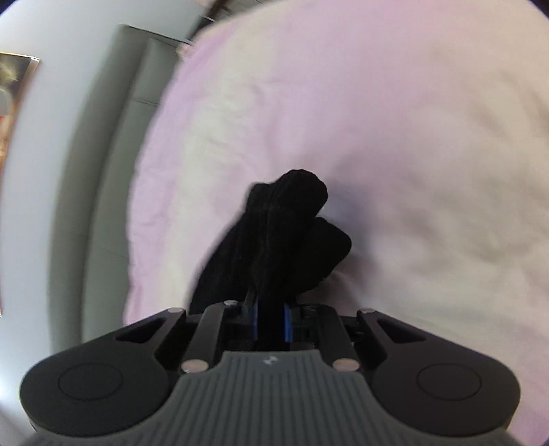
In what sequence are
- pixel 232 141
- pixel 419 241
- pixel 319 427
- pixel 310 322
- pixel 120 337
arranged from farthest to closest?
pixel 232 141 > pixel 419 241 > pixel 310 322 > pixel 120 337 > pixel 319 427

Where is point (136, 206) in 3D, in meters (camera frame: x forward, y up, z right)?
(0.658, 0.070, -0.391)

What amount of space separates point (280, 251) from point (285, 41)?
27.5 cm

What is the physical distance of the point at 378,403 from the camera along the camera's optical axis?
0.04 metres

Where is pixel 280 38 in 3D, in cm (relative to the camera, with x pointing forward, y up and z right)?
(26.6, 24.8, 0.7)

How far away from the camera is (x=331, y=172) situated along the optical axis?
6.36 inches

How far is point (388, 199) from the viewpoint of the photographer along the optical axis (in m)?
0.13

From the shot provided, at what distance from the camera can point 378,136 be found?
132 mm

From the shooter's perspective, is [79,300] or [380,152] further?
[79,300]

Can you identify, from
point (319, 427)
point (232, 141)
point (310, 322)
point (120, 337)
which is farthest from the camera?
point (232, 141)

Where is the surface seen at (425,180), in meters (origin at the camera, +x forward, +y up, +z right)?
(0.113, 0.025, 0.077)

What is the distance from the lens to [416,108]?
0.11 metres

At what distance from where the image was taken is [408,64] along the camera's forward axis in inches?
4.30

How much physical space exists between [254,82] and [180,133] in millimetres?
233

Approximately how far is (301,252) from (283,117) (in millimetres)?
150

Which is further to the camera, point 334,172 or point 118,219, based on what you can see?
point 118,219

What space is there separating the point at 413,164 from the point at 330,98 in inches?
3.46

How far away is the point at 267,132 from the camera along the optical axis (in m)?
0.24

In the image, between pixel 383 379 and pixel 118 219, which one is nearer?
pixel 383 379

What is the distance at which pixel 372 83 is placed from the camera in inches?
5.31

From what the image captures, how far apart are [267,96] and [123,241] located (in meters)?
0.89

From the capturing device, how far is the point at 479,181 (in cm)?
9.1

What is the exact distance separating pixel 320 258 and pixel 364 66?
130mm
